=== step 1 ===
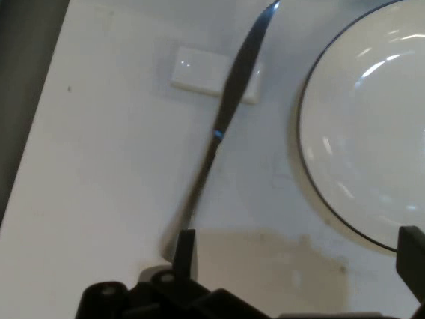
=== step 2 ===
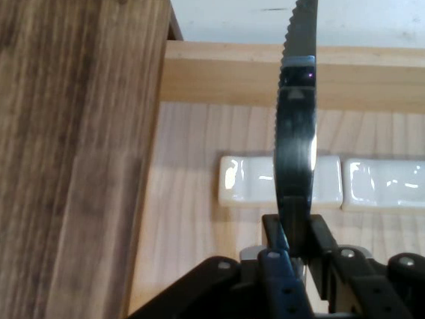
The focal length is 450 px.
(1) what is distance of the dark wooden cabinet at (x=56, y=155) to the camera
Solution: Approximately 0.324 meters
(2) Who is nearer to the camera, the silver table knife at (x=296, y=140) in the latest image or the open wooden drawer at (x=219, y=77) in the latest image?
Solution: The silver table knife
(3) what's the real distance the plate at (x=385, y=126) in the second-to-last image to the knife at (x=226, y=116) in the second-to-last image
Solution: Approximately 0.124 meters
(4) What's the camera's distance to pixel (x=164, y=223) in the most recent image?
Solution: Approximately 0.413 meters
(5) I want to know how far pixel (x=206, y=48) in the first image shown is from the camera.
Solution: Approximately 0.391 meters
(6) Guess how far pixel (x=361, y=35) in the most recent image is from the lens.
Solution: Approximately 0.467 meters
